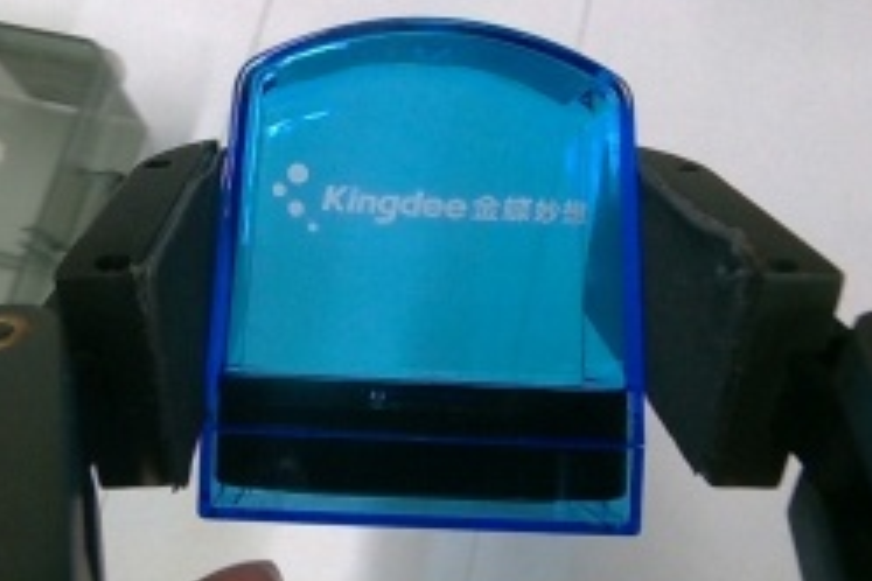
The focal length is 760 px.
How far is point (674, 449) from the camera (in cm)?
19.0
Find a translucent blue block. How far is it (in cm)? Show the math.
Location: (428, 344)
Endpoints: (419, 522), (437, 22)
Apparent size = √((437 − 419)² + (522 − 22)²) = 500 px
Actual size ≈ 5.8 cm
Distance from the camera = focal length × actual size / apparent size = 760 × 5.8 / 500 = 8.8 cm
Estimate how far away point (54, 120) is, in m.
0.220
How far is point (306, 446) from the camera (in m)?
0.084
